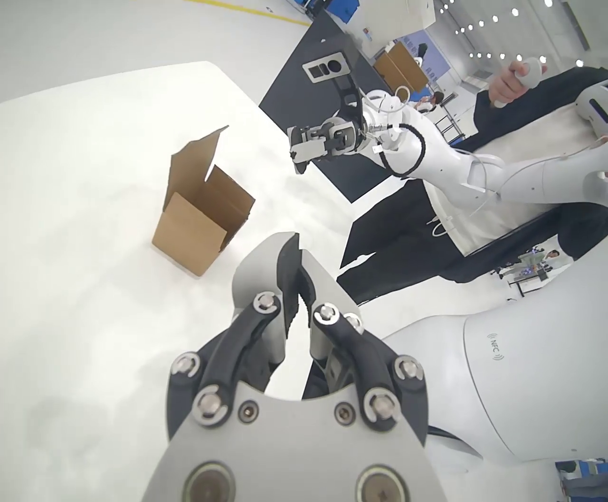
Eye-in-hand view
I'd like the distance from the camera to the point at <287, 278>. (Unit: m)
~0.110 metres
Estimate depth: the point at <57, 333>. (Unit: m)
~0.217 metres
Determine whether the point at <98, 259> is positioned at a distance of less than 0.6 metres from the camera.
yep
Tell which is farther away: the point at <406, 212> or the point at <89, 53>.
the point at <89, 53>
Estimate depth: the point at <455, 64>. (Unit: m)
~5.005 metres
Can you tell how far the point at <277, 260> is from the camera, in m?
~0.104 metres
